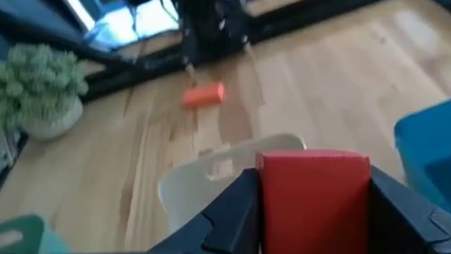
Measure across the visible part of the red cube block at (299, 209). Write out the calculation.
True size ≈ 2.7 cm
Edge pixels: (263, 212), (368, 206)
Apparent size = √((368 - 263)² + (212 - 206)²) = 105 px
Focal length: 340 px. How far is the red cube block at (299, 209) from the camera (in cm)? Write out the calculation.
Distance from the camera = focal length · true size / apparent size = 340 · 2.7 / 105 = 8.7 cm
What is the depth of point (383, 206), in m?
0.081
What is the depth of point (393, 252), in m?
0.074
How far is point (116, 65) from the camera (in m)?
0.589
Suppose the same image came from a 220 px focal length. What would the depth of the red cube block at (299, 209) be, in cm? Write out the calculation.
Distance from the camera = focal length · true size / apparent size = 220 · 2.7 / 105 = 5.7 cm
